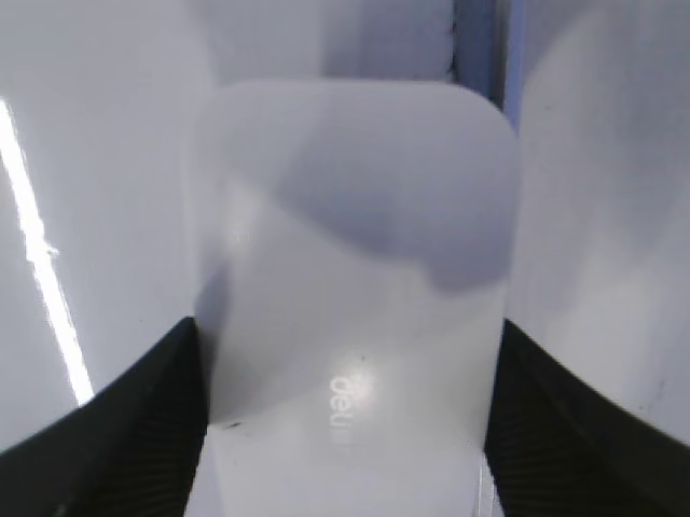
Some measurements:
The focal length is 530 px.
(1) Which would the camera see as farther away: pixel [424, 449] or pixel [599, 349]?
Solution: pixel [599, 349]
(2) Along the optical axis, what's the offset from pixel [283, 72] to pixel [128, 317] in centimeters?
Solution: 3.3
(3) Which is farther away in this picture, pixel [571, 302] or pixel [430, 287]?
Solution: pixel [571, 302]
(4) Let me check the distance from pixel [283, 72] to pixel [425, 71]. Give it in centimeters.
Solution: 4.0
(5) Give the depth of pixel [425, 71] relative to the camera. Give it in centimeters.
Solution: 14.8
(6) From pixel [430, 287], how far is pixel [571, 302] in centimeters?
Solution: 9.9
